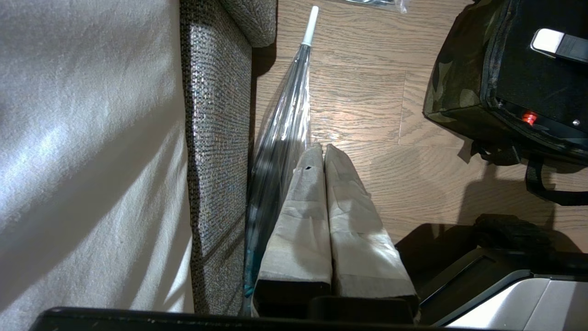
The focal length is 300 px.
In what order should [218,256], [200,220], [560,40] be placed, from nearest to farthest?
[200,220] < [218,256] < [560,40]

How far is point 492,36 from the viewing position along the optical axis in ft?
1.235

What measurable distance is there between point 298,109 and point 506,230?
0.389 metres

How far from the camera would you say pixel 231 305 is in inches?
14.30

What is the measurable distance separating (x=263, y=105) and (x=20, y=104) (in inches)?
18.40

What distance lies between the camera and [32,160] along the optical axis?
97mm

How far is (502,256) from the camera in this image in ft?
1.142

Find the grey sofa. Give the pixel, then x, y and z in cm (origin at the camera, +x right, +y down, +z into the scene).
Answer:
(216, 137), at (-6.8, -3.0, 27.4)

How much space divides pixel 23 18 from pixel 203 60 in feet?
0.507

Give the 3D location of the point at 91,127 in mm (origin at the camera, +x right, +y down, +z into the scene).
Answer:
(-82, -18, 122)

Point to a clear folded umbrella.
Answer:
(280, 133)

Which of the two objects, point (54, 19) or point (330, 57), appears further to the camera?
point (330, 57)

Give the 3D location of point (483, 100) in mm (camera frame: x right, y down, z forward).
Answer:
(250, -91, 382)

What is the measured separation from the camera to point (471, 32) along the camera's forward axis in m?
0.428

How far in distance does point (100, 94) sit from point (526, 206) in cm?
68.4

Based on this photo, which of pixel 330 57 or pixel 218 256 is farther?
pixel 330 57

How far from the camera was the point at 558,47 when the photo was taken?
1.214 ft

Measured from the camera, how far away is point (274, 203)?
0.510 m

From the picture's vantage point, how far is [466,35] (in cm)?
44.5
